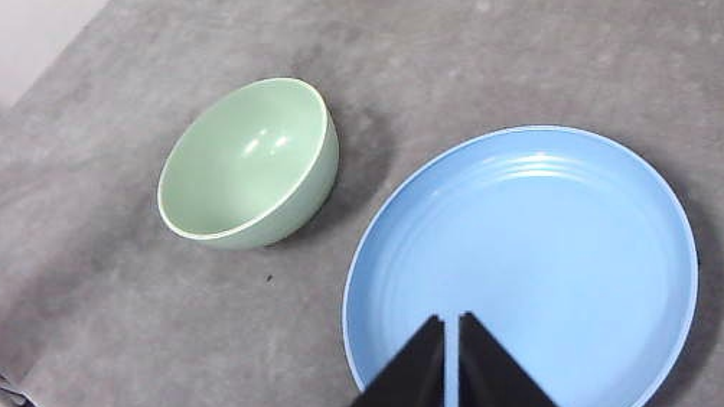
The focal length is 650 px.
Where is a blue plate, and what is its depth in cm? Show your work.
Location: (544, 231)
Edge pixels: (344, 317), (695, 261)
Span in the image = sqrt((695 - 344)^2 + (317 - 261)^2) = 355 px
True span ≈ 19.4 cm
Distance from the camera = focal length * true span / span in the image = 650 * 19.4 / 355 = 35.5 cm
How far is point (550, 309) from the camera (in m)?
0.357
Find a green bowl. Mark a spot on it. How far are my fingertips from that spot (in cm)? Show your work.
Where the fingertips would meet: pixel (453, 336), depth ≈ 12.3 cm
Green bowl: pixel (250, 171), depth ≈ 52.4 cm
Forward = object depth - fingertip depth = 52.4 - 12.3 = 40.1 cm
Right of the fingertips ≈ -16.1 cm
Down from the fingertips ≈ -3.7 cm
Total distance = sqrt(forward^2 + right^2 + down^2) = sqrt(40.1^2 + (-16.1)^2 + (-3.7)^2) = 43.4 cm
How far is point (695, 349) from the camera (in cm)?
32.4
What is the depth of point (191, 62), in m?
0.648
